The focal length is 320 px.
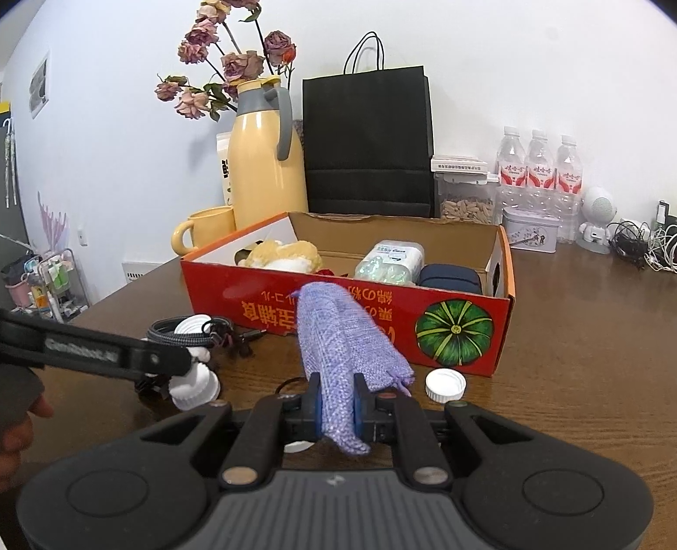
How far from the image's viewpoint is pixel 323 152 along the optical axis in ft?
2.041

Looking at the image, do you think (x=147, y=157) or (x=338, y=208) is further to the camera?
(x=147, y=157)

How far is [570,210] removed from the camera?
1.713 ft

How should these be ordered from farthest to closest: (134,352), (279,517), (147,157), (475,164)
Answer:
(147,157), (475,164), (134,352), (279,517)

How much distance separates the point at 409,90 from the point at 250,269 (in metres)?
0.447

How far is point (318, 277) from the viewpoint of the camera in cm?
25.4

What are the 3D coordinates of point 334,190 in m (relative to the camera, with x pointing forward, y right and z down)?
(0.640, -0.008, -0.169)

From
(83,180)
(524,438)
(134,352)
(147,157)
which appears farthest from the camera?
(83,180)

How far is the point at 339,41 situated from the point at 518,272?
2.041 ft

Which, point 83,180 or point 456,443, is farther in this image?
point 83,180

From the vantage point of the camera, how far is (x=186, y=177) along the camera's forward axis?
0.901 meters

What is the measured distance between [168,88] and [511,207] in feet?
2.605

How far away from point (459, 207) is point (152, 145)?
96.7cm

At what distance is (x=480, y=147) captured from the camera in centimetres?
60.2

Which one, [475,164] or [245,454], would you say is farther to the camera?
[475,164]

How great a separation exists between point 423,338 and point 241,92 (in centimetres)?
51.3

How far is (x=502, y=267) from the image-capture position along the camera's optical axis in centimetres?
28.0

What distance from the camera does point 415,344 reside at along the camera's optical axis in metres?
0.244

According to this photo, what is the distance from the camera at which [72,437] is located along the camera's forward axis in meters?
0.173

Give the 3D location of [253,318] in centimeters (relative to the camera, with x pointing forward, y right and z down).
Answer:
(31.1, -8.4, 4.2)

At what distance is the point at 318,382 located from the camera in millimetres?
118

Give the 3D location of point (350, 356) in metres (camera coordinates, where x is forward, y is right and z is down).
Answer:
(0.134, 0.005, 0.034)

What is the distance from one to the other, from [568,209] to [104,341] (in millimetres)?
718
